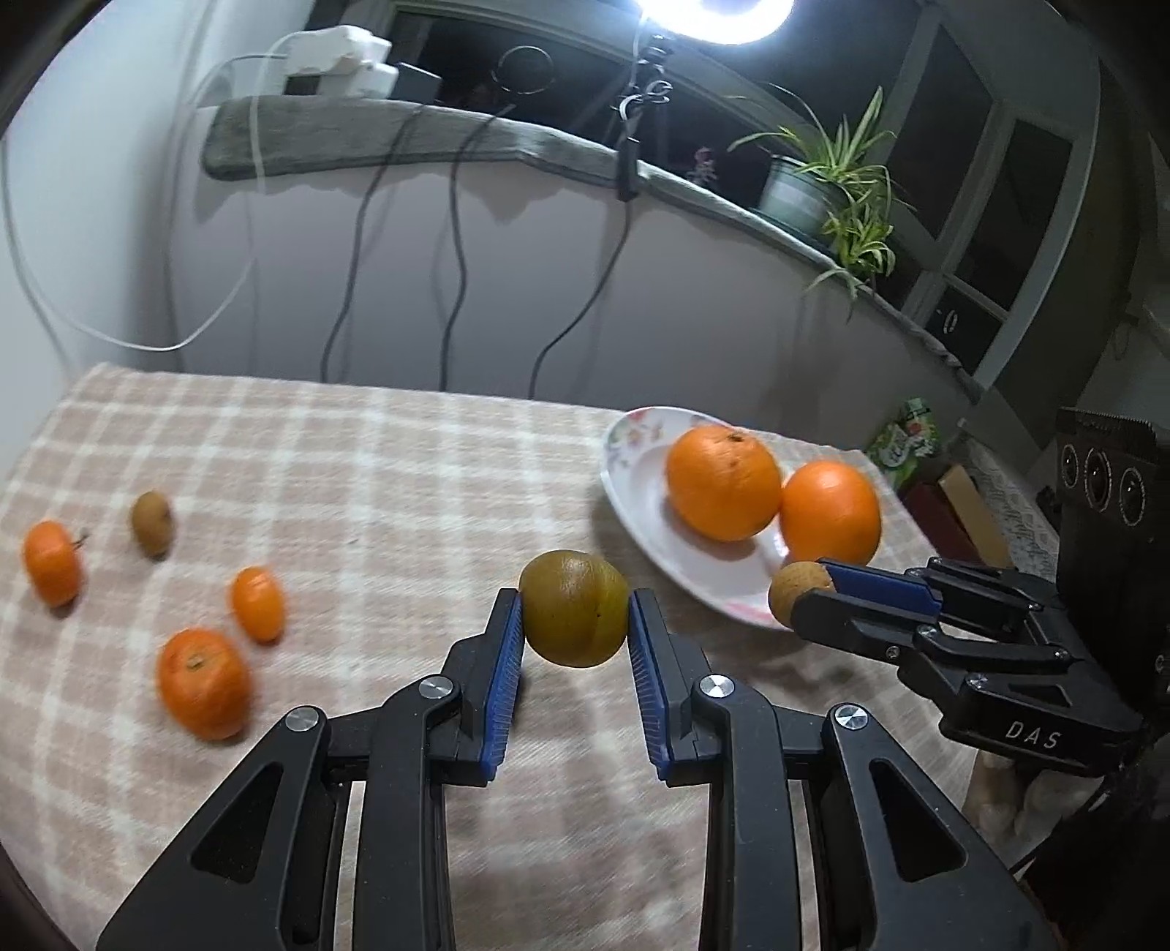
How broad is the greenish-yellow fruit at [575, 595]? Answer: About 2.7 cm.
